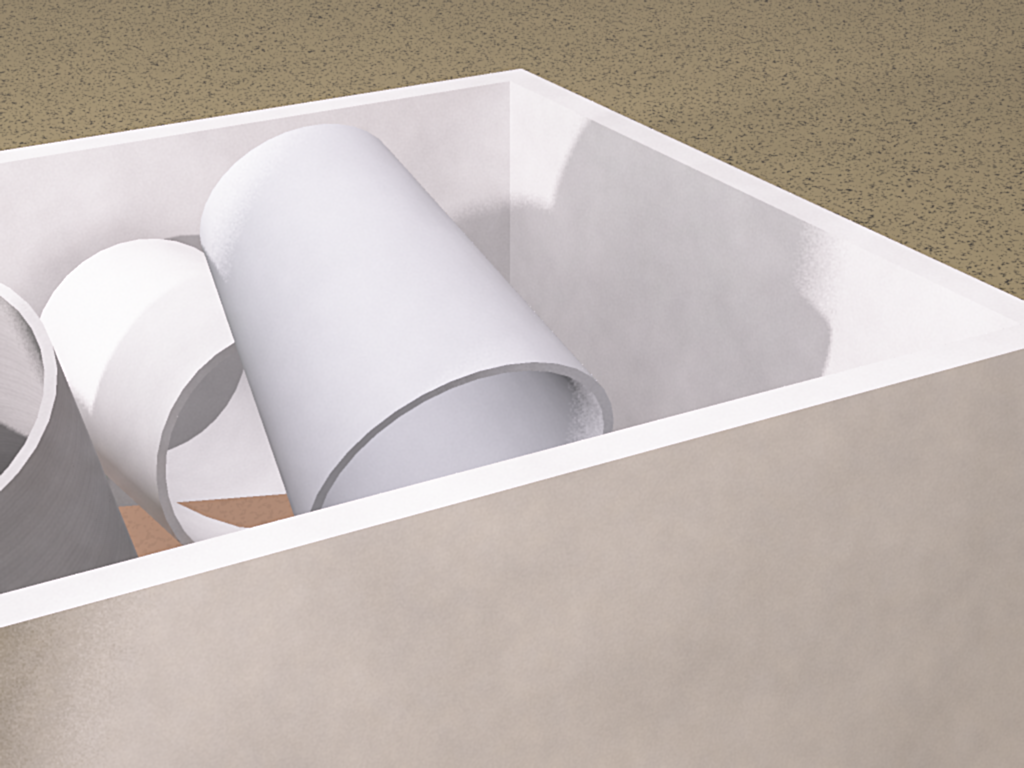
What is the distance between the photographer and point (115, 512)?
0.518 meters

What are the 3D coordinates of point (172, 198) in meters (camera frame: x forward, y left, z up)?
(0.691, 0.120, 0.066)

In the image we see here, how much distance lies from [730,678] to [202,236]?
7.73 inches

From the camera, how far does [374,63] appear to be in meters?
1.582

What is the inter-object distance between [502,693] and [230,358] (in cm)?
27.3

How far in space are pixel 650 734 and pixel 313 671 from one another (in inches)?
4.11

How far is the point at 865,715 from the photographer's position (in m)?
0.537

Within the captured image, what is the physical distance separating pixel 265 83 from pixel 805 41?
46.1cm

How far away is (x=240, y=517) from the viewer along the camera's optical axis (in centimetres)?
64.2

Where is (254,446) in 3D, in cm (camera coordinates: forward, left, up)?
(68.2, 9.0, -2.2)

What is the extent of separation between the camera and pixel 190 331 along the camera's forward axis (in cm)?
59.5

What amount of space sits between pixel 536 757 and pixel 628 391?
0.258 metres

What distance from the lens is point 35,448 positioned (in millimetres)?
455

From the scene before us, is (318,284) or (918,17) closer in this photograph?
(318,284)

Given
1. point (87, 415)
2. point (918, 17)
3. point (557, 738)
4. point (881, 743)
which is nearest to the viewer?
point (557, 738)

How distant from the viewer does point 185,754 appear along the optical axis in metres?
0.423

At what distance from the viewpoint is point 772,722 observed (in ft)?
1.701

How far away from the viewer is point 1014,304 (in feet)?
1.780

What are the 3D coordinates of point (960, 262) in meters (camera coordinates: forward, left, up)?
(1.179, -0.272, 0.074)

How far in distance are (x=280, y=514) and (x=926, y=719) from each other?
219 mm

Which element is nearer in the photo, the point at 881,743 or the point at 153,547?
the point at 881,743

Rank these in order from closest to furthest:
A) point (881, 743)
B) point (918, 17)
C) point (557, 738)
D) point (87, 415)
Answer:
point (557, 738) → point (881, 743) → point (87, 415) → point (918, 17)

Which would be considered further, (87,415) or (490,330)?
(87,415)
